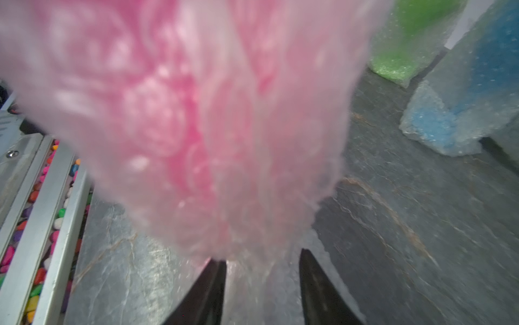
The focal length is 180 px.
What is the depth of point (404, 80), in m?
0.316
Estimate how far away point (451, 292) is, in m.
0.155
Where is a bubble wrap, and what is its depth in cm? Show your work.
Position in the image: (409, 41)
Endpoints: (390, 17), (441, 49)
Span in the image = √((441 − 390)² + (49 − 17)²) = 60 px
Physical span ≈ 8.4 cm
Depth = focal length × physical span ÷ span in the image = 180 × 8.4 ÷ 60 = 25.2 cm
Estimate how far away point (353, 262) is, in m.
0.164
